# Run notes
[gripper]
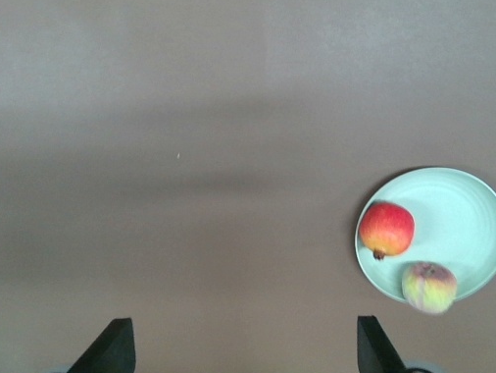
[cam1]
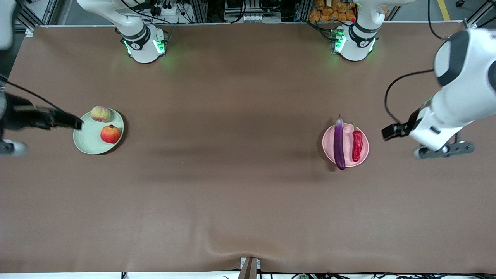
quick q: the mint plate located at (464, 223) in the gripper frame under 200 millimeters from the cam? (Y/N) N
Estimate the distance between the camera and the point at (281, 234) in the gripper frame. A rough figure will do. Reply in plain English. The point at (281, 234) in the gripper frame has a depth from the camera of 614 millimeters.
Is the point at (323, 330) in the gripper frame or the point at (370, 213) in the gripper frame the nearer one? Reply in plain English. Between the point at (323, 330) in the gripper frame and the point at (370, 213) in the gripper frame, the one more in the foreground is the point at (370, 213) in the gripper frame.
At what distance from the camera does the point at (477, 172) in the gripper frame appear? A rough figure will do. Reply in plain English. The distance between the lens and the point at (477, 172) in the gripper frame is 530 millimeters.
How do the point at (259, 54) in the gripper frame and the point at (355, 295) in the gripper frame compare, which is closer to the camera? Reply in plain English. Of the point at (259, 54) in the gripper frame and the point at (355, 295) in the gripper frame, the camera is closer to the point at (259, 54) in the gripper frame.
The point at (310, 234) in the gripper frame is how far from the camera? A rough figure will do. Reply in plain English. From where the picture was taken, the point at (310, 234) in the gripper frame is about 605 millimeters away.
